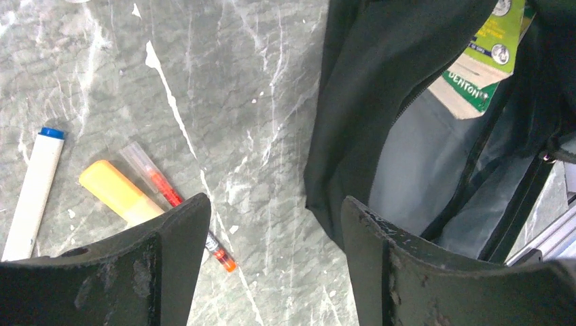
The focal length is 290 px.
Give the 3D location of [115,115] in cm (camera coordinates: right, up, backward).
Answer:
(-13.5, 3.9, -23.0)

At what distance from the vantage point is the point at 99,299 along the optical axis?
0.061 metres

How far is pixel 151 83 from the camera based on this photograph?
0.782 ft

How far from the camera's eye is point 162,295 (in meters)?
0.092

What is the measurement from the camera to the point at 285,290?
0.304 m

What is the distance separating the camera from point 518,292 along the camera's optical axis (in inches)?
1.57

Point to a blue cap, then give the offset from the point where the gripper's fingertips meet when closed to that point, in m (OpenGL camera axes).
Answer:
(51,133), offset (-0.160, 0.040, -0.055)

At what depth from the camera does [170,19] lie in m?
0.241

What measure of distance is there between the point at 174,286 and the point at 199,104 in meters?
0.185

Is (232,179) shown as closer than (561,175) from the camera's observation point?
Yes

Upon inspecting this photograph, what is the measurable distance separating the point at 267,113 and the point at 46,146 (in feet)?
0.567

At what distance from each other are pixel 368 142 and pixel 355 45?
0.089m

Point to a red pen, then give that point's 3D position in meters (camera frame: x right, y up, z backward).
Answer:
[170,197], at (-0.097, -0.027, -0.243)

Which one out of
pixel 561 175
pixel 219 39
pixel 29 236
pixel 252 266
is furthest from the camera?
pixel 561 175

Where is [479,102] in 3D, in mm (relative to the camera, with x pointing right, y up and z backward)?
(212, 68, -321)

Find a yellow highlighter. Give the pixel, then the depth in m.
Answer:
(119, 193), 0.219 m

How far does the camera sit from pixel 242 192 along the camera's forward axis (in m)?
0.278

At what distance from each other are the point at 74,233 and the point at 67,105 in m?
0.098

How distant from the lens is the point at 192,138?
0.838ft

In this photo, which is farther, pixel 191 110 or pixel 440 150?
pixel 440 150
